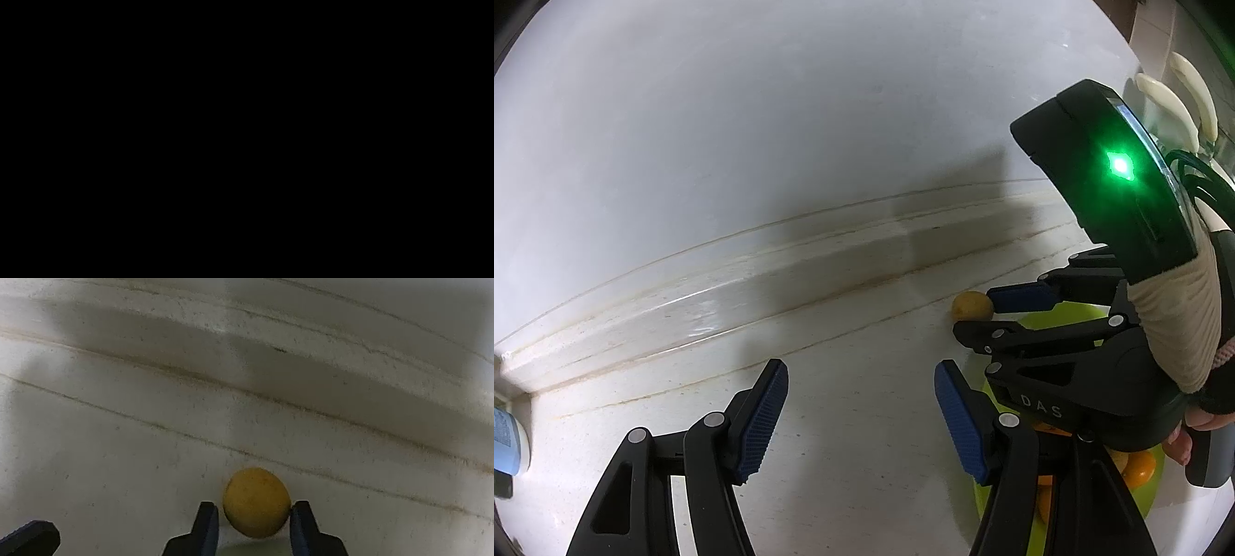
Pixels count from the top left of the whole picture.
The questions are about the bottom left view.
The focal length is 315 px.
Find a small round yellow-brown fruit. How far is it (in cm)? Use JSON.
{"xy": [257, 502], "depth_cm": 10.8}
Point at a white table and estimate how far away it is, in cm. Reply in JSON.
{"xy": [126, 472], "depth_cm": 13.2}
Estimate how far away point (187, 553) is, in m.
0.085
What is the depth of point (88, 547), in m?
0.120
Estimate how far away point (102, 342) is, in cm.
13.6
